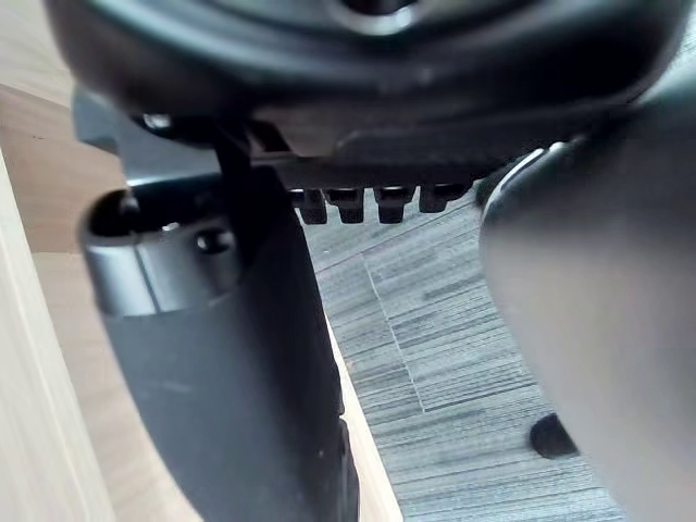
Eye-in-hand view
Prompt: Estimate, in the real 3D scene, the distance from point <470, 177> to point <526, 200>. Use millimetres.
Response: 18

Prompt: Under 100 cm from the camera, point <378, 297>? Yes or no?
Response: yes

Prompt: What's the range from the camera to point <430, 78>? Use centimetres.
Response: 4.5

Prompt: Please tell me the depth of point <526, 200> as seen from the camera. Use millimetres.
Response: 85

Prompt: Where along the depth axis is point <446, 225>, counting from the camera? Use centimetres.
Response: 57.1

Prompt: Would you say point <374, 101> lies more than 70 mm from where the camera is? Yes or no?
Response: no

